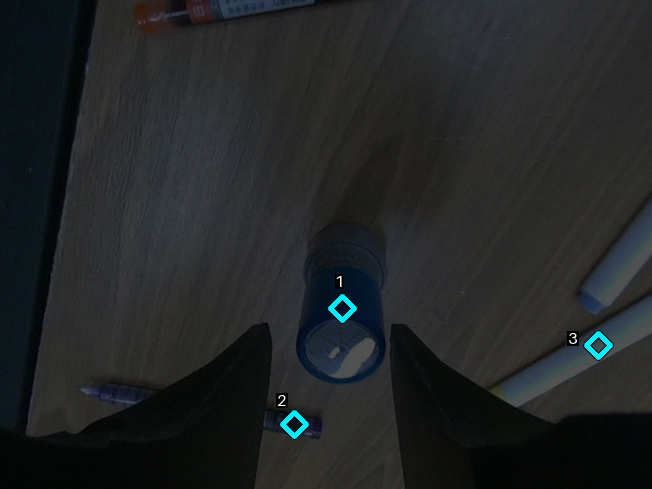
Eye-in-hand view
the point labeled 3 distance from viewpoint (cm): 20.6
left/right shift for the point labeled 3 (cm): 11.6 right
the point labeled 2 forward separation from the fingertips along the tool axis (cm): 1.3
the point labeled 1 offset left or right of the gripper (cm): 0.4 right
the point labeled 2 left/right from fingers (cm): 2.1 left
